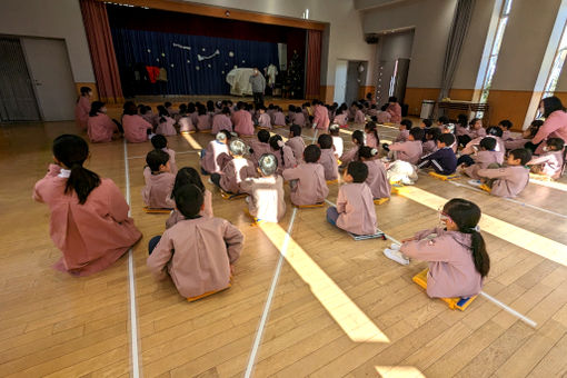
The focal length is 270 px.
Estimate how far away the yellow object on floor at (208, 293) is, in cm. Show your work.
Opposite edges: (187, 300), (231, 286)
Real span ≈ 33.0 cm
Span in the image = √((231 − 187)² + (300 − 286)²) = 46 px
Depth = focal length × real span ÷ span in the image = 270 × 33.0 ÷ 46 = 193.7 cm
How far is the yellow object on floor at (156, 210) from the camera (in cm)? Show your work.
Opposite edges: (144, 209), (171, 211)
Real span ≈ 30.6 cm
Span in the image = √((171 − 144)² + (211 − 209)²) = 27 px
Depth = focal length × real span ÷ span in the image = 270 × 30.6 ÷ 27 = 306.0 cm
